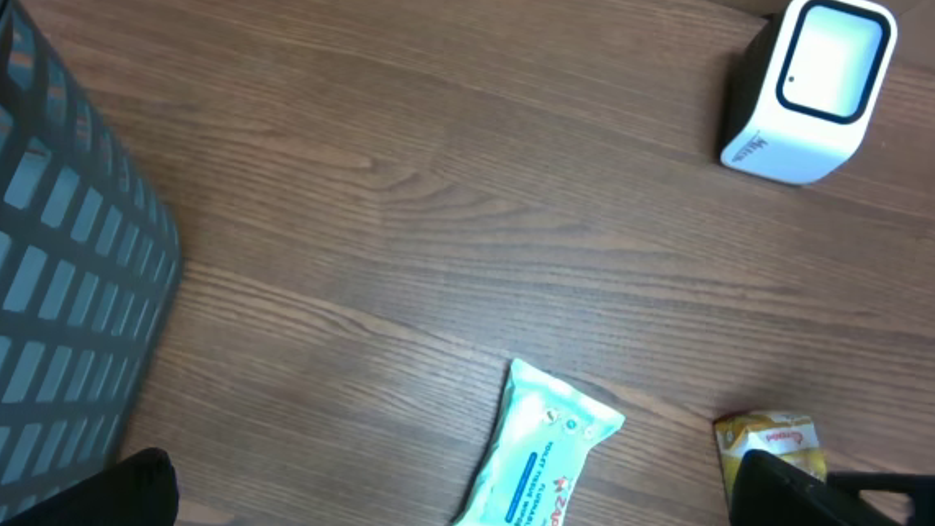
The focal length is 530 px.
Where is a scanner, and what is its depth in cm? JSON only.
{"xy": [808, 86], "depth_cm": 40.3}
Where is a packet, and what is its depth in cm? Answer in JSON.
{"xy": [537, 467], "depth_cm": 36.6}
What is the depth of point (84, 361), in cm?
28.0
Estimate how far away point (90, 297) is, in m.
0.27
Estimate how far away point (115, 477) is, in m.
0.08
